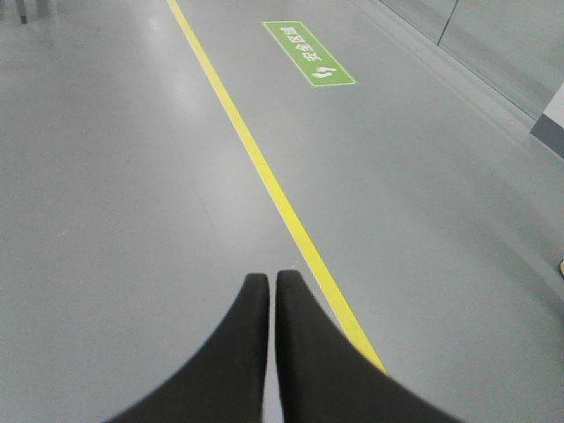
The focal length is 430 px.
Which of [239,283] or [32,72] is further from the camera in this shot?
[32,72]

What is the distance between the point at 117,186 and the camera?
1.49 m

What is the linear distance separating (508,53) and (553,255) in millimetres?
1395

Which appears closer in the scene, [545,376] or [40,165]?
[545,376]

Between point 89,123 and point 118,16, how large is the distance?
1.04m

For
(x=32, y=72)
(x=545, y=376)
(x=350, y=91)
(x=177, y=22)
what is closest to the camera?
(x=545, y=376)

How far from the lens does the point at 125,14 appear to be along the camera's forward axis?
8.157ft

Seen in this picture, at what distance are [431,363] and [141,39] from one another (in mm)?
2029

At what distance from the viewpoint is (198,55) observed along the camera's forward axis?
227.1cm

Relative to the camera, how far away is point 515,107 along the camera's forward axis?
2.49 metres

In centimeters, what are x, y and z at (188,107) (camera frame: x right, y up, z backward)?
(-36.5, 37.4, -190.1)

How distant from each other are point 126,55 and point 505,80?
2.12 meters

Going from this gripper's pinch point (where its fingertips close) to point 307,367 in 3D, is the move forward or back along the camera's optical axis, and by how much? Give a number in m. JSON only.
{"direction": "back", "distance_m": 0.048}

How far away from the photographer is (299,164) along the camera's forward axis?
1742 mm

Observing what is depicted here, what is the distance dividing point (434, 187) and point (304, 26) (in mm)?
1515

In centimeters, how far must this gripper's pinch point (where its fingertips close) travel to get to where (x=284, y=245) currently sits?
130.2

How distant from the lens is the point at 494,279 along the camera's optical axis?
1.47m

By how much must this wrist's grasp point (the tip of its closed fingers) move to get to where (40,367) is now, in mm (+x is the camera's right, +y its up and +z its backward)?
(-542, -381, -907)

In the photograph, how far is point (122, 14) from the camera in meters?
2.48

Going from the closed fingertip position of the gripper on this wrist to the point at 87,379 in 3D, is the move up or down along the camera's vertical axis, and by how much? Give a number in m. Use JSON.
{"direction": "down", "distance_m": 0.407}

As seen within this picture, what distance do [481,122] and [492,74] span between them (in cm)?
53.2

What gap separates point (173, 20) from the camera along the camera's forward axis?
2.52 metres

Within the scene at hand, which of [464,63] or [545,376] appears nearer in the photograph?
[545,376]

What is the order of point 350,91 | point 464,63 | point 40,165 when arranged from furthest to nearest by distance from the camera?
1. point 464,63
2. point 350,91
3. point 40,165

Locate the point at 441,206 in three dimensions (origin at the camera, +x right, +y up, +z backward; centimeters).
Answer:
(66.5, -5.3, -170.5)

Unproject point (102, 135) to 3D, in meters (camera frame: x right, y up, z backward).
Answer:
(-0.651, 0.224, -1.680)

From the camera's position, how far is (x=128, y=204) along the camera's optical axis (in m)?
1.44
